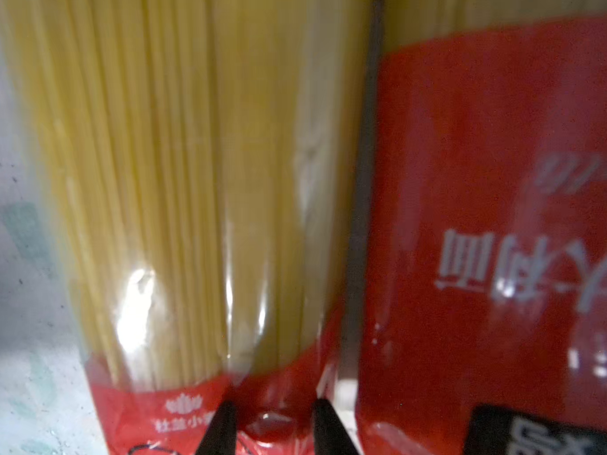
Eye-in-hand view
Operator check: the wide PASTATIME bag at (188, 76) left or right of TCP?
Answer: My answer: left.
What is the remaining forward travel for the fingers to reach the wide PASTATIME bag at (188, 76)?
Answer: 8mm ahead.
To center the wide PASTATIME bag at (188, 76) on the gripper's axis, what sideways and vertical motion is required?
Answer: It's 17mm to the left and 88mm up.
